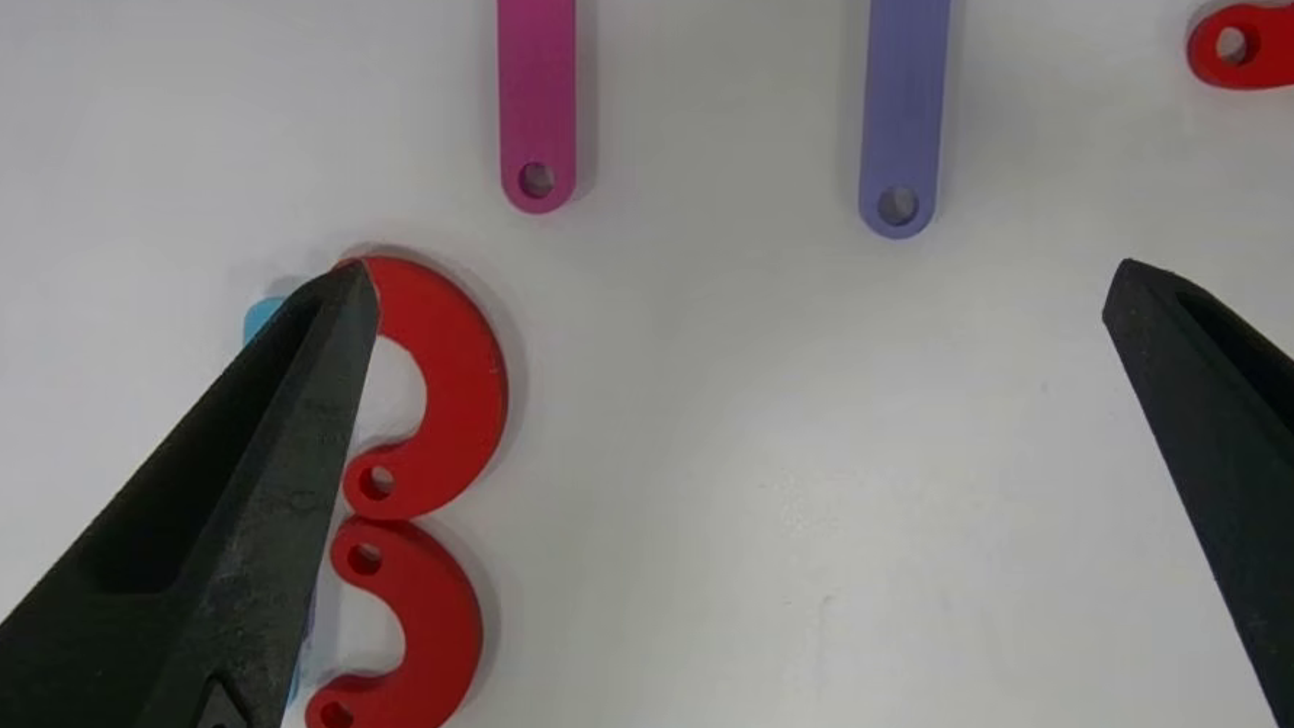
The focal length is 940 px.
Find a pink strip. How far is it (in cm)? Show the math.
Pixel: (529, 153)
Edges: (498, 15), (574, 14)
Size in pixels = √((574 - 498)² + (15 - 14)²) = 76 px
True size ≈ 1.8 cm
Depth = focal length · true size / size in pixels = 940 · 1.8 / 76 = 22.3 cm
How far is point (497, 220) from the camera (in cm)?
24.4
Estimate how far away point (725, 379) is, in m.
0.247
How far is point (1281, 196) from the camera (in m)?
0.229
